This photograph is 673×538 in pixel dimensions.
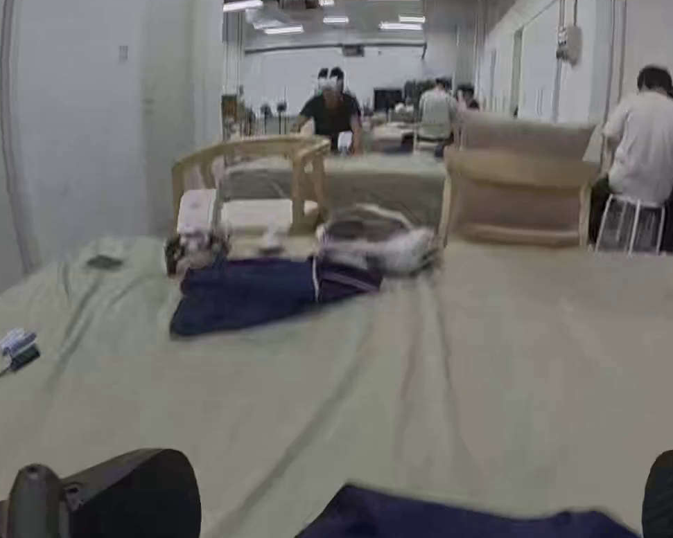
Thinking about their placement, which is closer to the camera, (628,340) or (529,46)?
(628,340)

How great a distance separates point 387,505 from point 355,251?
0.602 metres

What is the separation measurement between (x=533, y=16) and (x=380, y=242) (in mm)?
4850

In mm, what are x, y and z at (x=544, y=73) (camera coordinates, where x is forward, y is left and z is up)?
(3630, -2227, 2238)

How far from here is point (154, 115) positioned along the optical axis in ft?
9.394

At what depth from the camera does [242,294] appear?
0.684m

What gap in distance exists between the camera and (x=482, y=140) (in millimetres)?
1093

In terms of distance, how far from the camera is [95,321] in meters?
0.674

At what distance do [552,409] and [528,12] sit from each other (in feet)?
17.786

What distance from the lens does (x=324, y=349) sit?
586 mm

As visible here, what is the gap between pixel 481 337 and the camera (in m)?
0.595

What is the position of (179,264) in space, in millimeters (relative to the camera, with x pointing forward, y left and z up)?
(838, 348, 9)

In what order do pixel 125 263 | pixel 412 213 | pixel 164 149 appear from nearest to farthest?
1. pixel 125 263
2. pixel 412 213
3. pixel 164 149

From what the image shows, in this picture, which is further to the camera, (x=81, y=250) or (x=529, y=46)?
(x=529, y=46)

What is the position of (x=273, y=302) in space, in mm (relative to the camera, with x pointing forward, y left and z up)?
(693, 112, -58)

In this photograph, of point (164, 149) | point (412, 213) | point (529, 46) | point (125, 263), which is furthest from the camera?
point (529, 46)

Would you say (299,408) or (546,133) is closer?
(299,408)

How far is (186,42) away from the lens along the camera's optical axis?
3.074 metres

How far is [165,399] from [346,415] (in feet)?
0.793

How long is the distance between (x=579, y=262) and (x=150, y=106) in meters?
3.110

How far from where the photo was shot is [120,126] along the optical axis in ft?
8.115

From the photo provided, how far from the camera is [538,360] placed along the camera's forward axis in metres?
0.526

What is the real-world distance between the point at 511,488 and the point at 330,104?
9.801ft
